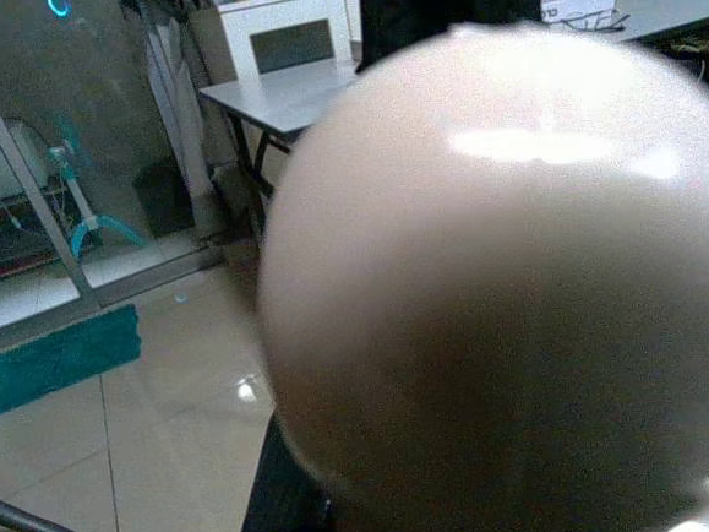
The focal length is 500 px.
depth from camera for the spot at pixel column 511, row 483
Looks like 6.7 centimeters.
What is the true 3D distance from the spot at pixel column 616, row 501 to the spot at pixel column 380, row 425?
About 3.5 centimeters, straight-line.
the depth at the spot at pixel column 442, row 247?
About 5.7 centimeters.
